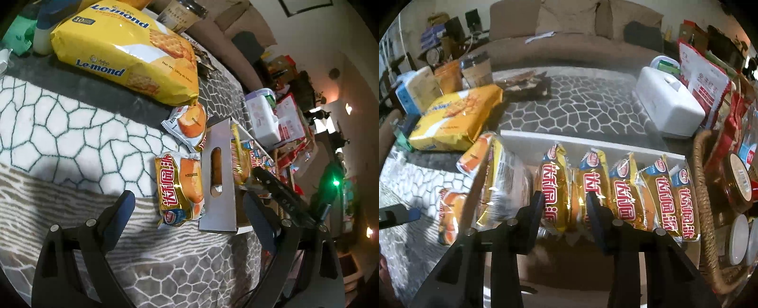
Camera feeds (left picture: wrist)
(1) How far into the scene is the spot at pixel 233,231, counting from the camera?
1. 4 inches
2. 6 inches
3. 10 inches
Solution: 2
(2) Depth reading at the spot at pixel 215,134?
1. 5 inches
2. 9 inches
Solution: 2
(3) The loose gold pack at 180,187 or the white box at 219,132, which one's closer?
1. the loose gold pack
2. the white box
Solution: 1
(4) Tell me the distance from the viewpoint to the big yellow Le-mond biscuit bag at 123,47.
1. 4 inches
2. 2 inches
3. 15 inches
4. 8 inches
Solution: 1
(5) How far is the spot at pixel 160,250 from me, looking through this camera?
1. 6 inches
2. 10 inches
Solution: 1
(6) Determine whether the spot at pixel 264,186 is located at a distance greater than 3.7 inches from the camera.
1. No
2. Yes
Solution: 2
